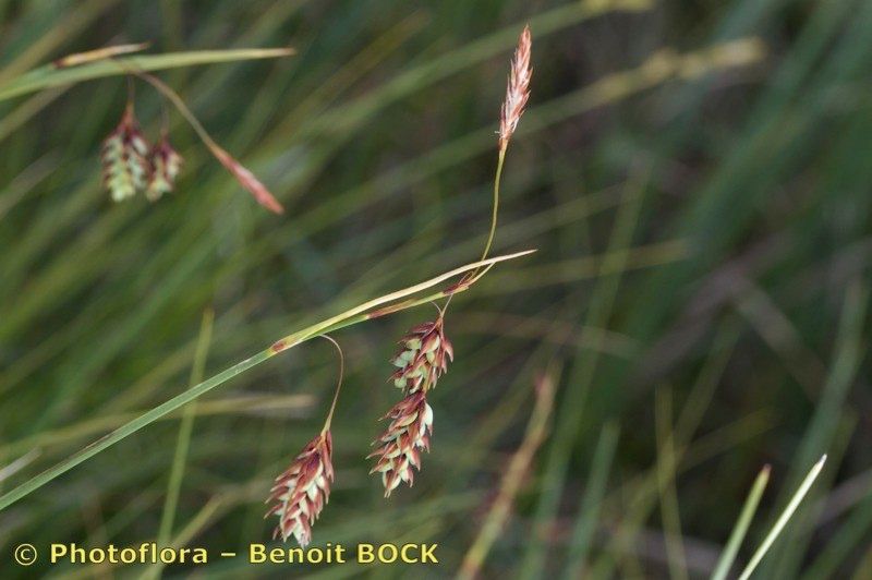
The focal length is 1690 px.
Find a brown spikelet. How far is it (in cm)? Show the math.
Position in the image: (516, 89)
Edge pixels: (504, 148), (529, 26)
Span in the image = sqrt((529 - 504)**2 + (148 - 26)**2) = 125 px
Real span ~ 1.4 cm
Distance = focal length * real span / span in the image = 1690 * 1.4 / 125 = 18.9 cm
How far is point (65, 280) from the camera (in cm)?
31.8
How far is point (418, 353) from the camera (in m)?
0.195
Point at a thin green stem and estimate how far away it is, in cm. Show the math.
Position in the image: (495, 204)
Edge pixels: (484, 258), (503, 147)
Span in the image = sqrt((503 - 484)**2 + (258 - 147)**2) = 113 px
Real span ~ 1.3 cm
Distance = focal length * real span / span in the image = 1690 * 1.3 / 113 = 19.4 cm
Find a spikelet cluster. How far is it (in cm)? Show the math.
Position in the image: (413, 403)
Edge pixels: (389, 495), (439, 316)
Span in the image = sqrt((439 - 389)**2 + (495 - 316)**2) = 186 px
Real span ~ 2.2 cm
Distance = focal length * real span / span in the image = 1690 * 2.2 / 186 = 20.0 cm
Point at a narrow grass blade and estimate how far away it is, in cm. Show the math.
Position in the image: (185, 434)
Edge pixels: (155, 576), (209, 310)
Span in the image = sqrt((209 - 155)**2 + (576 - 310)**2) = 271 px
Real span ~ 3.9 cm
Distance = focal length * real span / span in the image = 1690 * 3.9 / 271 = 24.3 cm
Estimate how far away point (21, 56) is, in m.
0.315
